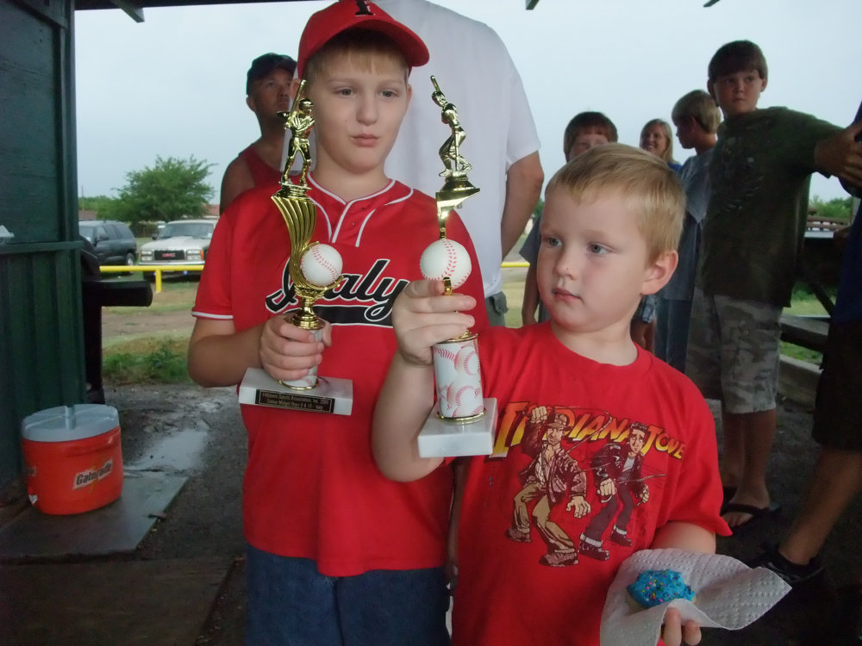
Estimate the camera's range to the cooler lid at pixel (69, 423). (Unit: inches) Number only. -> 167.6
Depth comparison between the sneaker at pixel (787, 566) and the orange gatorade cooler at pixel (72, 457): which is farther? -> orange gatorade cooler
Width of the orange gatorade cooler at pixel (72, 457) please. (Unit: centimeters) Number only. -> 41.5
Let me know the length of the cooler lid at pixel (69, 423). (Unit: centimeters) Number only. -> 42.2
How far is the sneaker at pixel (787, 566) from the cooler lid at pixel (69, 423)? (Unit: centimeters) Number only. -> 287.7
